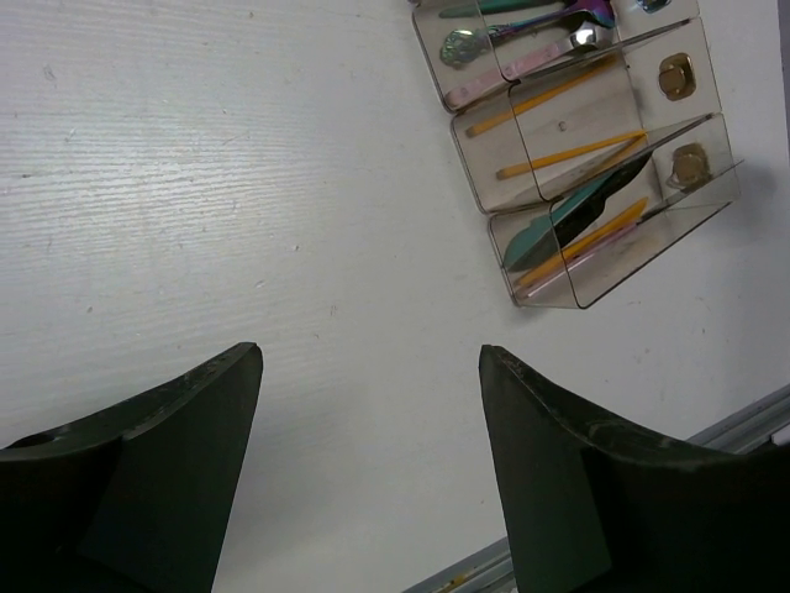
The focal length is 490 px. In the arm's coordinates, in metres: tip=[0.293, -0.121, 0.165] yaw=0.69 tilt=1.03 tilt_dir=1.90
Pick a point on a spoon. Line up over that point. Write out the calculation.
Spoon: pixel (464, 46)
Where the gripper would land: (244, 340)
Error right in the image ≈ 0.123 m
Error up in the image ≈ 0.188 m
Image right, in the arm's axes = (cos(yaw), sin(yaw)) = (cos(0.69), sin(0.69)) = (0.771, 0.637)
Image up, in the arm's axes = (-sin(yaw), cos(yaw)) = (-0.637, 0.771)
Move = error right × image right + error up × image up = 0.123 × (0.771, 0.637) + 0.188 × (-0.637, 0.771) = (-0.025, 0.223) m
Goal = tip + move = (0.293, -0.121) + (-0.025, 0.223) = (0.268, 0.102) m
Length of the move = √((-0.025)² + 0.223²) = 0.224 m
Lined up already (within 0.02 m)? 0.224 ≥ 0.02, so no
